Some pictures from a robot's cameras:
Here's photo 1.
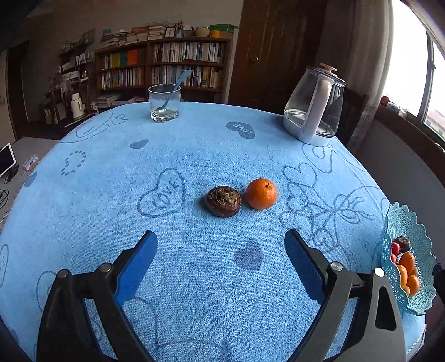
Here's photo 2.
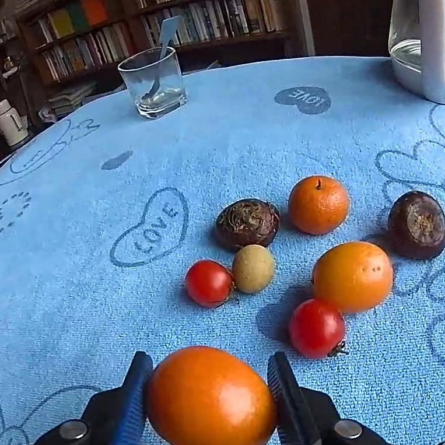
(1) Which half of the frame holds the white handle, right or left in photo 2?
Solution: right
